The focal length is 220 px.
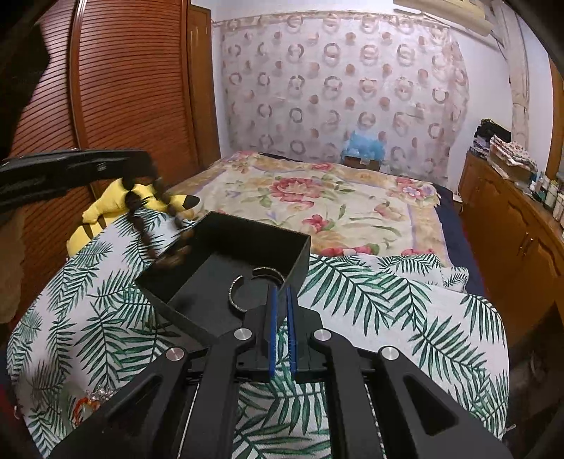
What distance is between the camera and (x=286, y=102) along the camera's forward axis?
172.6 centimetres

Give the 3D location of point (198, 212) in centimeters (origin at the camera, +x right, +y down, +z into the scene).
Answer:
(-34.7, -11.1, 86.8)

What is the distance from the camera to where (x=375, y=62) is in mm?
1229

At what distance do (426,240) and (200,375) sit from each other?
0.884 metres

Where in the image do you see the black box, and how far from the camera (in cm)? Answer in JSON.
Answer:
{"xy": [229, 268], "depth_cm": 25.6}

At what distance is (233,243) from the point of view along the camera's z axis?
0.256 metres

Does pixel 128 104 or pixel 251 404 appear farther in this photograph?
pixel 128 104

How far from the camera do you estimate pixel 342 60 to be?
4.328 ft

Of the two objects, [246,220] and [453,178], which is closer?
[246,220]

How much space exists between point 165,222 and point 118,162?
268 mm

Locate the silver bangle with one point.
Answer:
(246,286)

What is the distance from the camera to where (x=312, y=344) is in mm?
75

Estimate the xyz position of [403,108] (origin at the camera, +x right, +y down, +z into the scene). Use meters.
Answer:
(1.030, -1.094, 1.379)

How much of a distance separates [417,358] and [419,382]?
0.150 meters

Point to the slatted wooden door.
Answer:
(116, 88)

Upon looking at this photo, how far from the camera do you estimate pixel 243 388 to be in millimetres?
148

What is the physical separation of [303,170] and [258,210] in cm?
51.6

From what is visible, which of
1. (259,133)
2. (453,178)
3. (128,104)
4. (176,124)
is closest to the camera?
(128,104)

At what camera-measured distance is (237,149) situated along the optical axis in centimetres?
219.9

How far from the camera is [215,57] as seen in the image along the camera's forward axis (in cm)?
157.2
